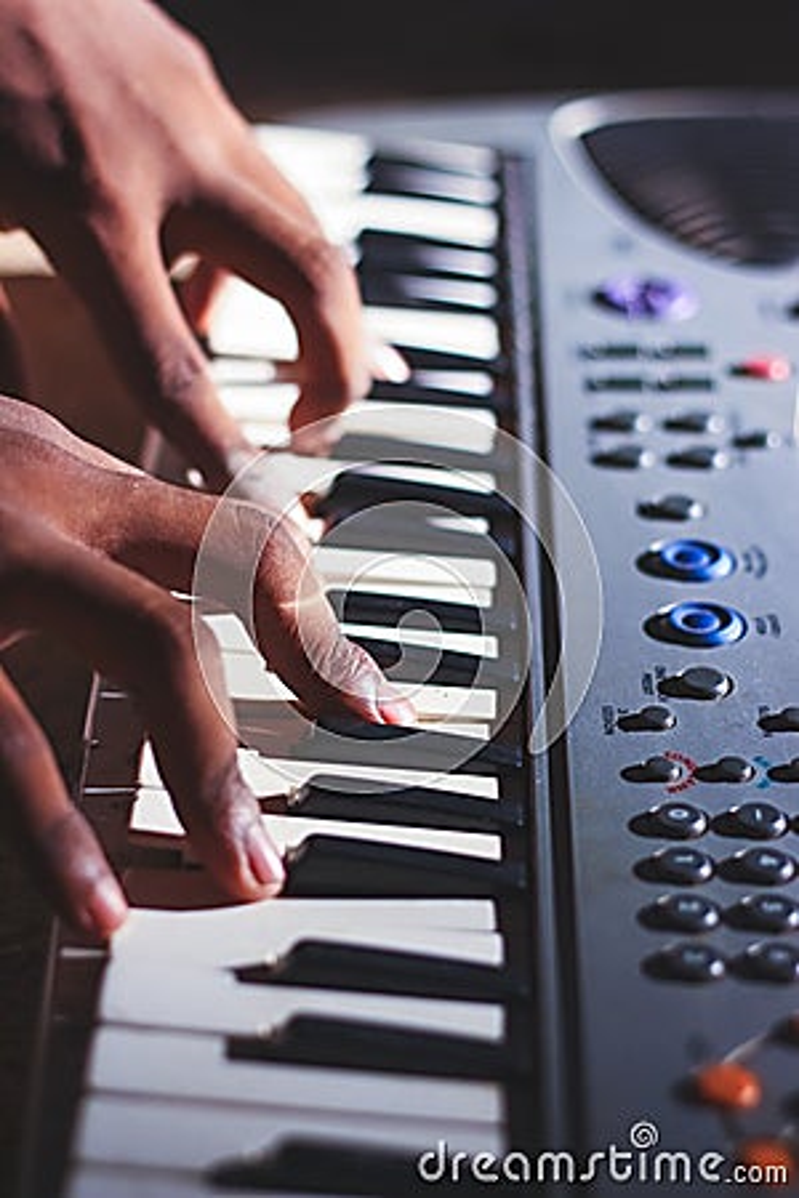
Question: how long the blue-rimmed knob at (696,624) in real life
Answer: about 33 millimetres

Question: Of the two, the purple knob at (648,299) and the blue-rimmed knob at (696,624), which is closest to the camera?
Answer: the blue-rimmed knob

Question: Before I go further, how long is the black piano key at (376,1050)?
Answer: about 83 millimetres

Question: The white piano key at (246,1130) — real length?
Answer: about 116 millimetres

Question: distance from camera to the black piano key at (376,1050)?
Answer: about 1003 millimetres

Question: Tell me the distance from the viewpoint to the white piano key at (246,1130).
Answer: about 971 millimetres

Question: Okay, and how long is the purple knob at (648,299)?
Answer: about 42 millimetres

